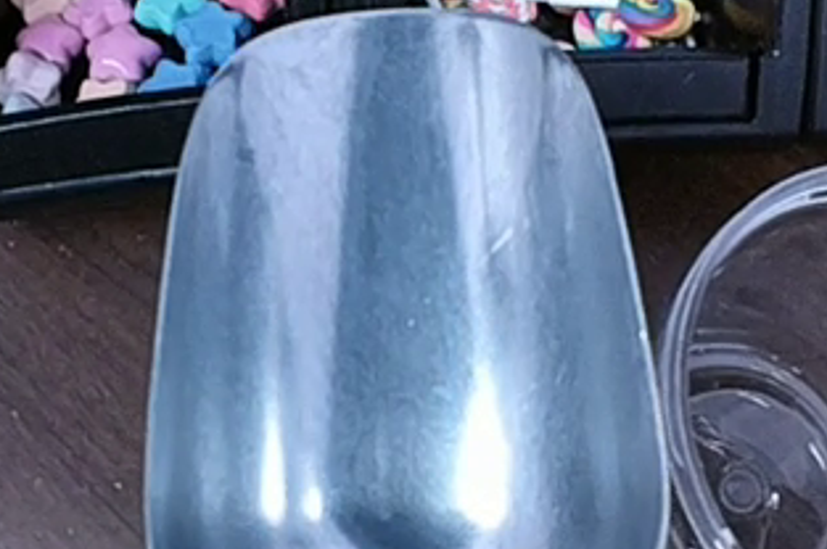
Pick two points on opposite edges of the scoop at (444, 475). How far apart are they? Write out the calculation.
Real size ≈ 5.7 cm
Endpoints: (150, 466), (665, 482)
Size in pixels = √((665 − 150)² + (482 − 466)²) = 515 px
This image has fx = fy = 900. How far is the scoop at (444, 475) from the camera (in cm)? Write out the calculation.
Distance from the camera = focal length × real size / size in pixels = 900 × 5.7 / 515 = 10.0 cm
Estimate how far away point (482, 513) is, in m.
0.102
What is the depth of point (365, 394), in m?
0.107
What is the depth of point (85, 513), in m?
0.221
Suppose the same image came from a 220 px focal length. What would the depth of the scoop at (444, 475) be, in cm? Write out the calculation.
Distance from the camera = focal length × real size / size in pixels = 220 × 5.7 / 515 = 2.4 cm
